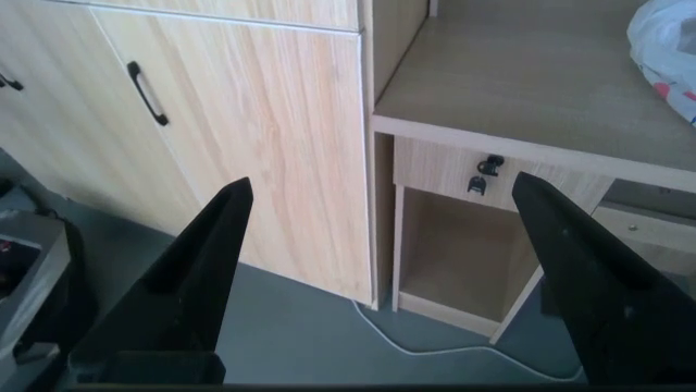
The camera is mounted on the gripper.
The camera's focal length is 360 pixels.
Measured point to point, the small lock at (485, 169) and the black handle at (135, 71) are 56 cm apart.
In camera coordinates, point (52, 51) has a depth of 63 cm.
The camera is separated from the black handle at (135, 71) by 57 cm.
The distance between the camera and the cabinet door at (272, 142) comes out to 59 cm.
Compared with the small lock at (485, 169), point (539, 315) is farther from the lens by 48 cm.
